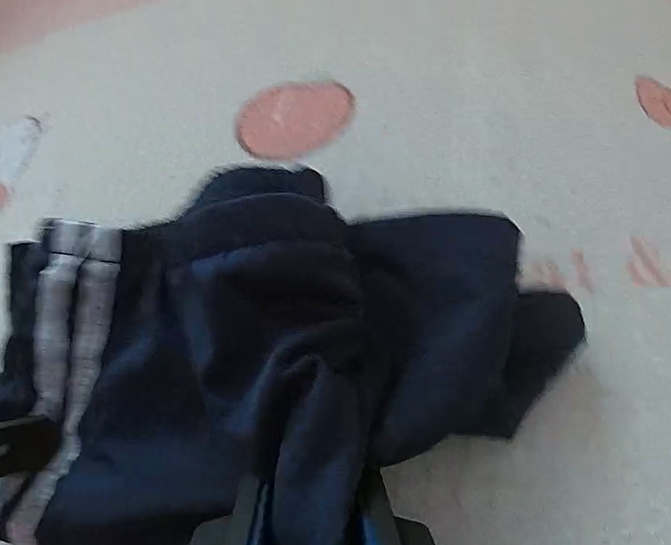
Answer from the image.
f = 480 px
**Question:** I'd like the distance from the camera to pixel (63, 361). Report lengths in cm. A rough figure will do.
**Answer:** 13 centimeters

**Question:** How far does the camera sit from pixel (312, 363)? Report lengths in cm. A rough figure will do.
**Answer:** 11 centimeters

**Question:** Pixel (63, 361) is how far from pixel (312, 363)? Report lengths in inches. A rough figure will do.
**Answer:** 3 inches

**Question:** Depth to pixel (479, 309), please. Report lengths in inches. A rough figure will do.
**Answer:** 5 inches

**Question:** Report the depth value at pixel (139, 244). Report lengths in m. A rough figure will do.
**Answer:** 0.13 meters

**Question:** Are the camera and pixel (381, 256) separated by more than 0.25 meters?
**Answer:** no

